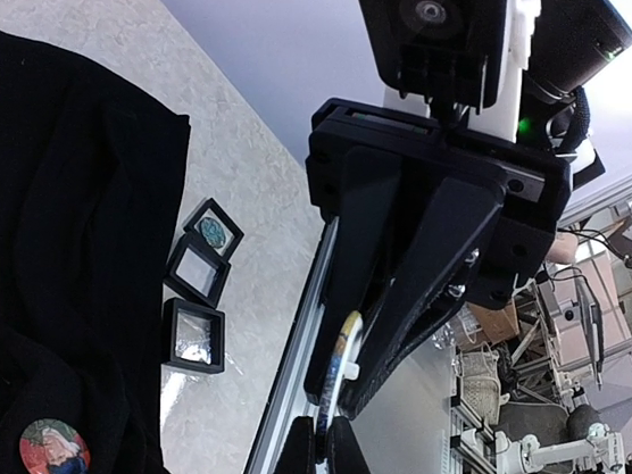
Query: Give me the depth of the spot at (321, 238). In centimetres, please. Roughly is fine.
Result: 71 centimetres
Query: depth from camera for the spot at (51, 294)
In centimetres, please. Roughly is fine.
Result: 27 centimetres
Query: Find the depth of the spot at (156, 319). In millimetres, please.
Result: 373 millimetres
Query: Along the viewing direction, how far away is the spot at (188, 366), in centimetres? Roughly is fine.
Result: 38 centimetres
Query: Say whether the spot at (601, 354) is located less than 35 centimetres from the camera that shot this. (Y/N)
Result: N
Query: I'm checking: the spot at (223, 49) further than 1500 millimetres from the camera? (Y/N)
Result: N
